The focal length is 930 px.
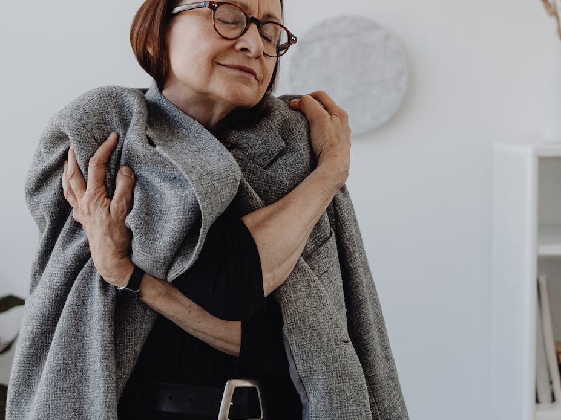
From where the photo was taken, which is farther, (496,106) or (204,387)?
(496,106)

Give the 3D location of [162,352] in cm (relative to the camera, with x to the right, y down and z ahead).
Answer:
(-17, 20, 130)

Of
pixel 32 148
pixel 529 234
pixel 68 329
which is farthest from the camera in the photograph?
pixel 32 148

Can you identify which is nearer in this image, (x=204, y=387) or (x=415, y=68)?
(x=204, y=387)

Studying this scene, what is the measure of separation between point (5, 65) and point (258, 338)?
155 centimetres

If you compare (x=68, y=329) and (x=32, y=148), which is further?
(x=32, y=148)

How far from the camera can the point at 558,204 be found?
8.32 ft

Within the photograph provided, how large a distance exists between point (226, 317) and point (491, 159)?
1477 millimetres

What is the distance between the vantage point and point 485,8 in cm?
250

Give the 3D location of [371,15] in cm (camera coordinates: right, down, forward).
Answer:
(24, -53, 251)

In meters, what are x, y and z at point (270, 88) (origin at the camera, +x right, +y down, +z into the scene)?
(-0.02, -0.19, 1.46)

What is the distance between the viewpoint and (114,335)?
1268mm

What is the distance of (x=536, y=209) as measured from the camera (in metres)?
2.15

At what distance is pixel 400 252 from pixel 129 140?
142 cm

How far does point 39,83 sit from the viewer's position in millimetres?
2540

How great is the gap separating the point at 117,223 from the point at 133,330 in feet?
0.51

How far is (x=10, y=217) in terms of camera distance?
2.59 meters

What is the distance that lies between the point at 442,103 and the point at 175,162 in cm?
147

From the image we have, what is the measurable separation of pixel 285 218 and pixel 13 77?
1.52m

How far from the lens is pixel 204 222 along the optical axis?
46.3 inches

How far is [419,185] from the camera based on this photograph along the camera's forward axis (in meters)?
2.54

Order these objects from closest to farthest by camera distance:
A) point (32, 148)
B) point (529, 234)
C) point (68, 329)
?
point (68, 329) → point (529, 234) → point (32, 148)

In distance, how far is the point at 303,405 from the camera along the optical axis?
1310mm
